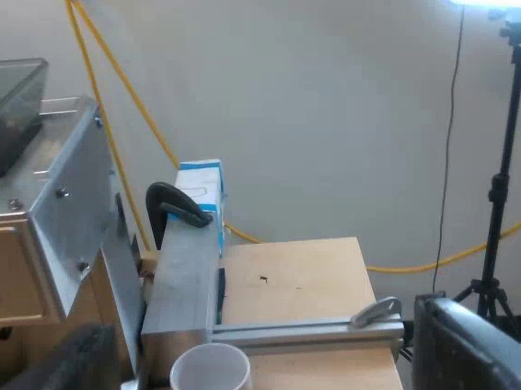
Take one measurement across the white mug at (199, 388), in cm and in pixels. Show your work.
Physical size ≈ 8.1 cm
Opposite edges: (170, 388), (252, 388)
Apparent size = 252 - 170 = 82 px
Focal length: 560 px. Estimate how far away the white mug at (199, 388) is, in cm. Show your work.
Depth = focal length × physical size / apparent size = 560 × 8.1 / 82 = 55.3 cm
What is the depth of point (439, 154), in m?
1.264
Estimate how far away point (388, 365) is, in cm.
68.5
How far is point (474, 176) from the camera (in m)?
1.287
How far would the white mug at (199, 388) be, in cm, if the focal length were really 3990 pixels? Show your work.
Depth = focal length × physical size / apparent size = 3990 × 8.1 / 82 = 394.1 cm
